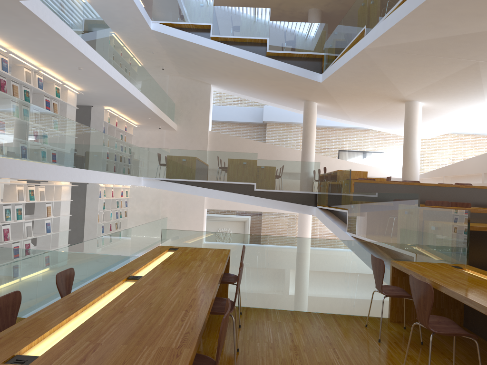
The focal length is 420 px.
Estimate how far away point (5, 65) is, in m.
6.674
